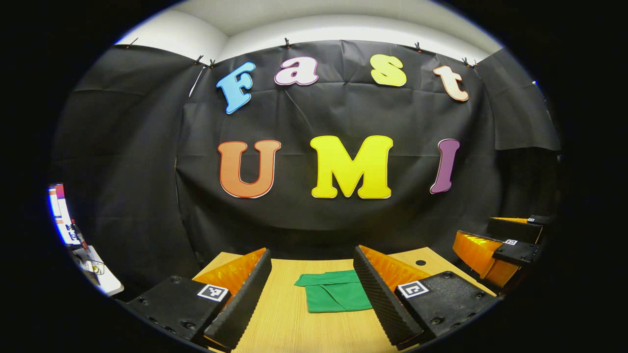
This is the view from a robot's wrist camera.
> If I'm looking through this camera, how far away is pixel (301, 122)? Reply in plain English.
Seen from the camera, pixel (301, 122) lies at a depth of 561 millimeters.
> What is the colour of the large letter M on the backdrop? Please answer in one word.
Yellow
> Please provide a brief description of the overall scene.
A wide fisheye view shows a light wooden table with a piece of green fabric lying on it, between the black and orange jaws of a gripper. Behind the table hangs a black cloth backdrop decorated with large, colourful letters. Part of another black and orange device is visible at the right.
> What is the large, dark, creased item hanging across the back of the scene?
A black cloth backdrop
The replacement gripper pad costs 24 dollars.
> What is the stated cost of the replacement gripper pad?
24 dollars
> how far away is the folded green shirt at (336, 291) from the camera in this shot
Reply in plain English.
The folded green shirt at (336, 291) lies at roughly 378 millimeters from the camera.
